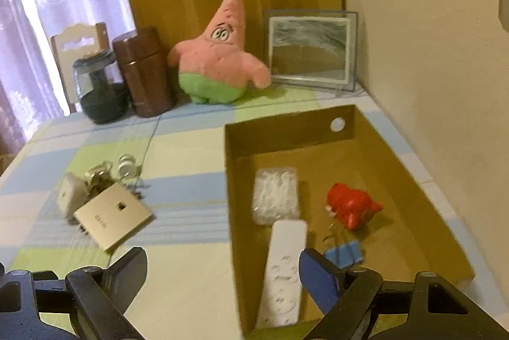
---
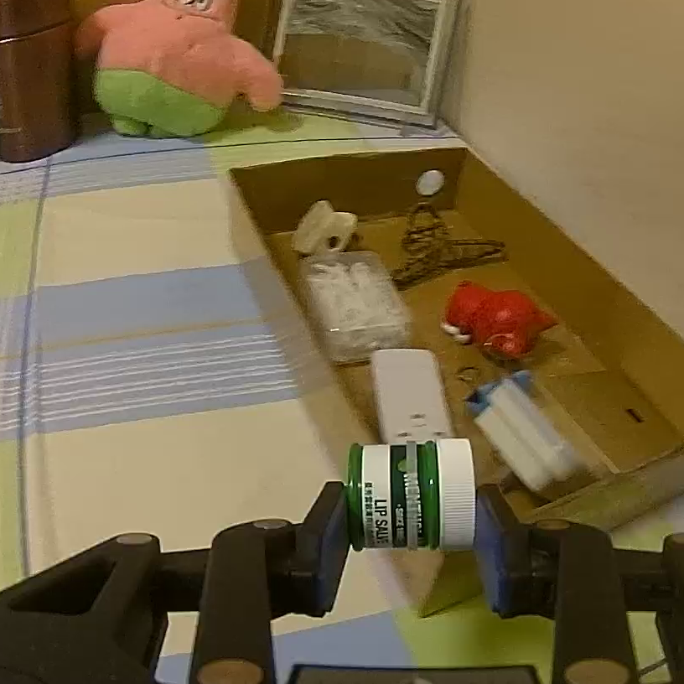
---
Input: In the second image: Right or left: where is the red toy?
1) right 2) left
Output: 1)
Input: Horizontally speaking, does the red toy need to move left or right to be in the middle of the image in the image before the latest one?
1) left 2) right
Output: 1)
